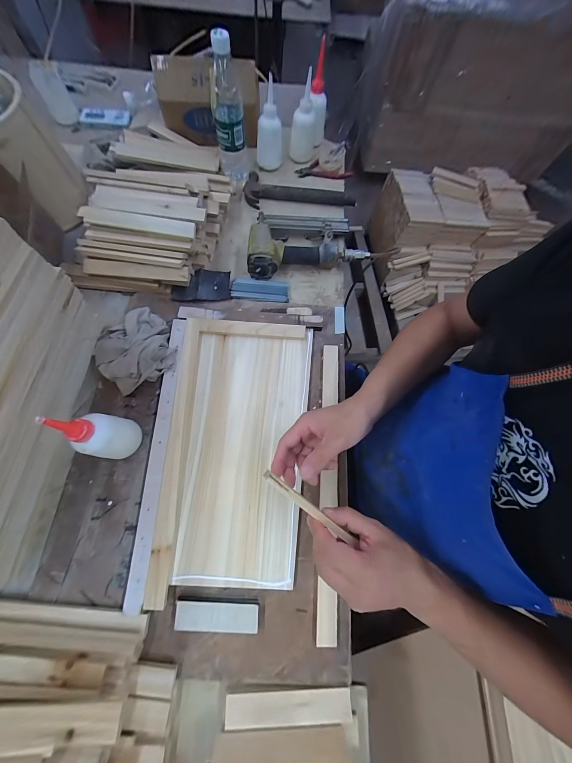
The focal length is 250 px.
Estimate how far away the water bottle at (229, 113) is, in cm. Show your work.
Edges: (220, 27), (232, 180)
Real span ≈ 33.3 cm
Apparent span = √((232 - 220)² + (180 - 27)²) = 153 px
Depth = focal length × real span / apparent span = 250 × 33.3 / 153 = 54.4 cm
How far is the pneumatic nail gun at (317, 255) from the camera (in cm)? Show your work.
Edges: (255, 221), (371, 257)
Real span ≈ 26.7 cm
Apparent span = √((371 - 255)² + (257 - 221)²) = 121 px
Depth = focal length × real span / apparent span = 250 × 26.7 / 121 = 55.2 cm
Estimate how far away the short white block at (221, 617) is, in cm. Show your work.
Edges: (174, 614), (259, 618)
Real span ≈ 11.6 cm
Apparent span = √((259 - 174)² + (618 - 614)²) = 85 px
Depth = focal length × real span / apparent span = 250 × 11.6 / 85 = 34.1 cm
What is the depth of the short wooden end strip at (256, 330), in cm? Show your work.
Edges: (196, 326), (306, 333)
Real span ≈ 21.2 cm
Apparent span = √((306 - 196)² + (333 - 326)²) = 110 px
Depth = focal length × real span / apparent span = 250 × 21.2 / 110 = 48.2 cm
